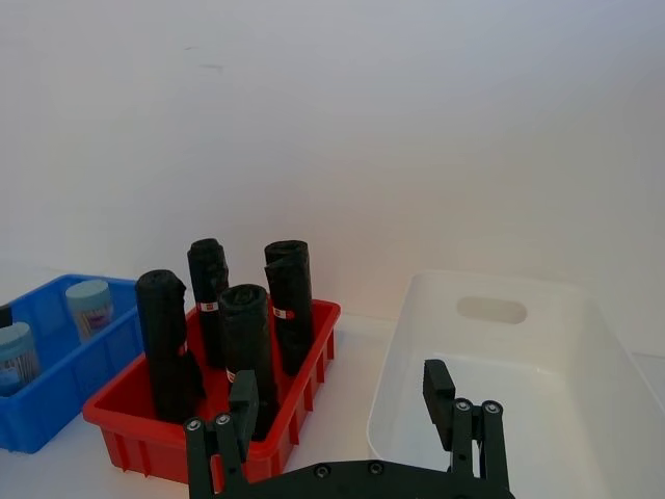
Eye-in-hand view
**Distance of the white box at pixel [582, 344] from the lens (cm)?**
43.5 cm

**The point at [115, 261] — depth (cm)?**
72.1 cm

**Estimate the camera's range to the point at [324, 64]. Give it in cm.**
50.7 cm

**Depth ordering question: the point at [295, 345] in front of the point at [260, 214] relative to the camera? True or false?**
true

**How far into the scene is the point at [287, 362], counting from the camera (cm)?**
47.8 cm

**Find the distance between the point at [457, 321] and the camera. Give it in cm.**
50.4 cm

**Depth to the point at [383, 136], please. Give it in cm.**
51.9 cm

